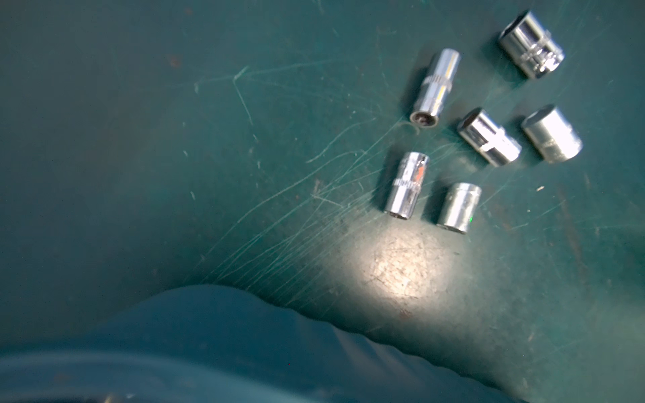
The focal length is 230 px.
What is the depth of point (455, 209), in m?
0.100
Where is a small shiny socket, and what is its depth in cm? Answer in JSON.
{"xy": [406, 185], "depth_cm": 9.6}
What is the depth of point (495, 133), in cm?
9.6
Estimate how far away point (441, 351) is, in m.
0.111
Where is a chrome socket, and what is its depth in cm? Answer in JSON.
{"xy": [498, 147], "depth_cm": 9.7}
